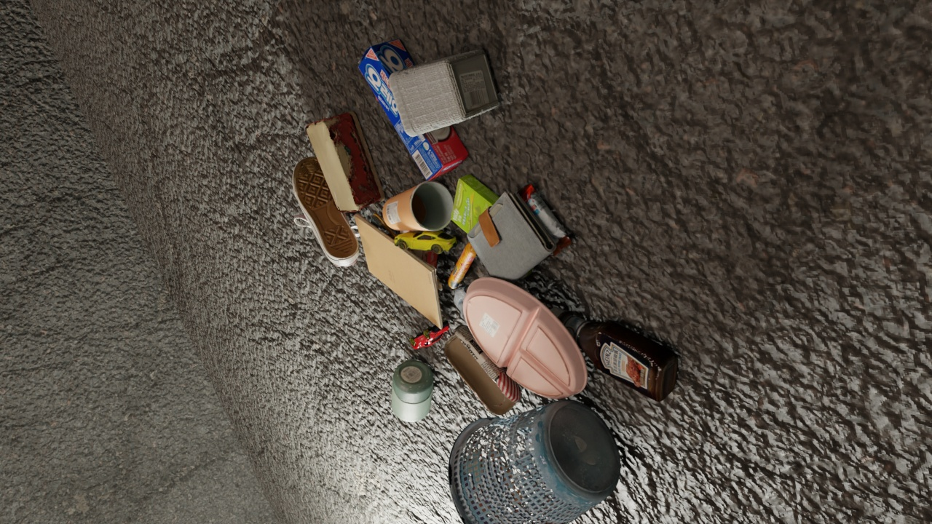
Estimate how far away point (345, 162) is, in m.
1.141
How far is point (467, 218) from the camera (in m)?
0.970
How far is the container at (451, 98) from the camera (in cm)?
89.3
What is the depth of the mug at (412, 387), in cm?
135.6
